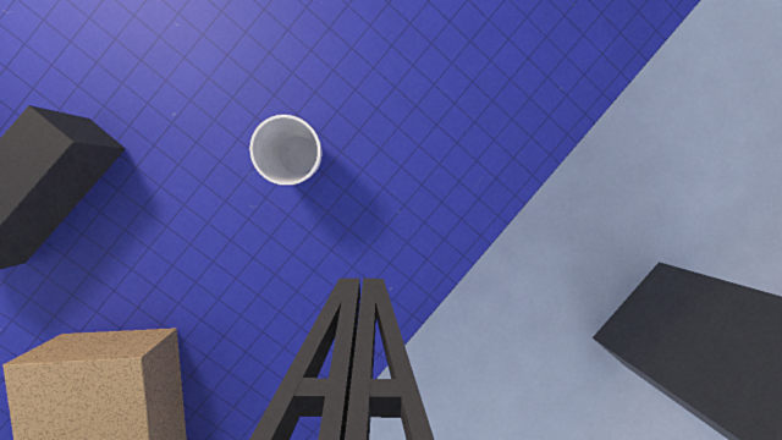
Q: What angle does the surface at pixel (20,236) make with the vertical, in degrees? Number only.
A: 0
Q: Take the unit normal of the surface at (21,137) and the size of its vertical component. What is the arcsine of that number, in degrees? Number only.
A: 90
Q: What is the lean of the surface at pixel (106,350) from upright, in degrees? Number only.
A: 0
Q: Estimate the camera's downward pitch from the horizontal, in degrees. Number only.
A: 82
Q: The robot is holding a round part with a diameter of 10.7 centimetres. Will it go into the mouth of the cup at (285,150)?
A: No
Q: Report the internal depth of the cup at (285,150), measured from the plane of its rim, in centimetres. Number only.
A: 6.7
